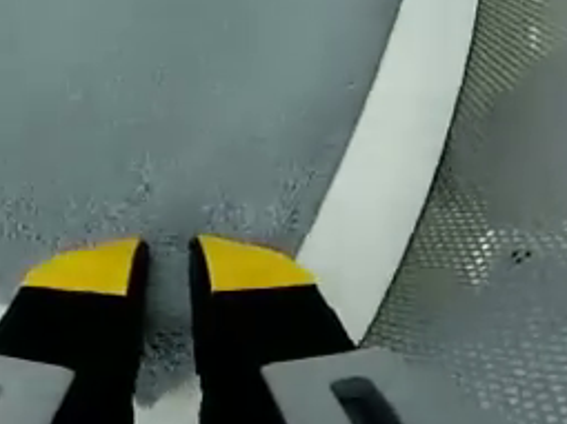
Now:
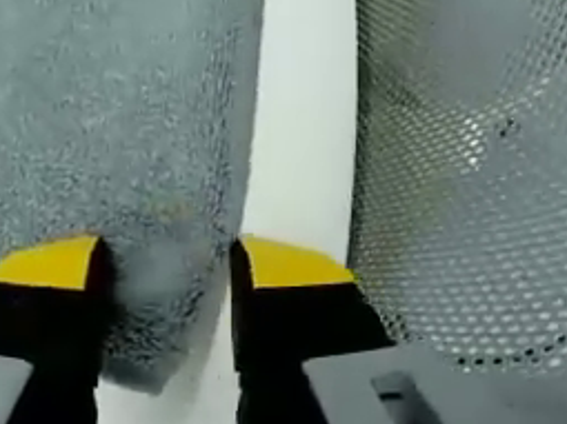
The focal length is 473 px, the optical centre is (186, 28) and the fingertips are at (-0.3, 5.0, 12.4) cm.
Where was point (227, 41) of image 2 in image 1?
[332, 103]
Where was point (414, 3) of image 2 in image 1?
[489, 108]
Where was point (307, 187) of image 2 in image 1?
[353, 259]
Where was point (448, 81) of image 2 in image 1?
[486, 191]
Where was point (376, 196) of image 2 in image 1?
[399, 281]
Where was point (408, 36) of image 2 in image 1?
[474, 140]
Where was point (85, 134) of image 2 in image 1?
[171, 147]
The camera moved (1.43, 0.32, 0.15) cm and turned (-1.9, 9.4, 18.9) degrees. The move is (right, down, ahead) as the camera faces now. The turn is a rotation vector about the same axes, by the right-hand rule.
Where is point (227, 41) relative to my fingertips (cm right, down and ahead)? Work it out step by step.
In image 1: (332, 103)
Lens distortion: too large to triangulate
Depth by eye ≈ 15.8 cm
Right of the camera = (x − centre x) × depth / focal length = (227 − 186) × 15.8 / 473 = 1.4 cm
Down from the camera = (y − centre y) × depth / focal length = (41 − 28) × 15.8 / 473 = 0.4 cm
From the fingertips = (right, down, depth) − fingertips = (1.4, 0.4, 15.8) − (-0.3, 5.0, 12.4) = (1.7, -4.6, 3.4) cm
Would the fingertips close on that exact spot? no
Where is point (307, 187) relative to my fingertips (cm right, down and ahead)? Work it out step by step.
In image 1: (353, 259)
Lens distortion: too large to triangulate
Depth by eye ≈ 13.2 cm
Right of the camera ≈ 3.6 cm
Down from the camera ≈ 4.8 cm
From the fingertips = (right, down, depth) − fingertips = (3.6, 4.8, 13.2) − (-0.3, 5.0, 12.4) = (3.9, -0.2, 0.8) cm
Would the fingertips close on that exact spot? maybe
